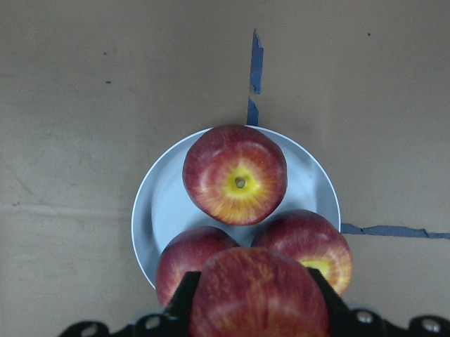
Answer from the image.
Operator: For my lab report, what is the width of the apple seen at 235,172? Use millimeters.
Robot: 75
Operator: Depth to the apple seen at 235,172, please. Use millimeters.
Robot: 223
